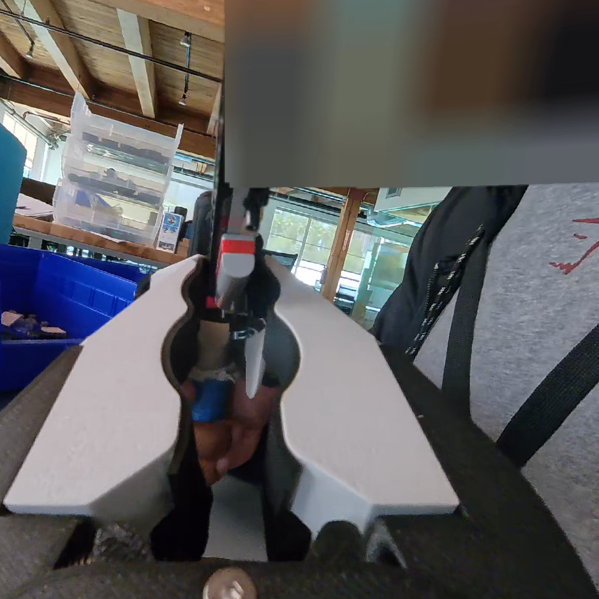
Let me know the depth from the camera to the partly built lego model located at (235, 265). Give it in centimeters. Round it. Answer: 11 centimeters
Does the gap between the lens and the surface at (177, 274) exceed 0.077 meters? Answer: yes
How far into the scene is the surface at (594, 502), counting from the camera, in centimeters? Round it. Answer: 17 centimeters
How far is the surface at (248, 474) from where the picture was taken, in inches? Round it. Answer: 13 inches
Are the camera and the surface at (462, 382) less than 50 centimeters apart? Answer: yes
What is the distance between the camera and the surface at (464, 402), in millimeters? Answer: 249 millimeters
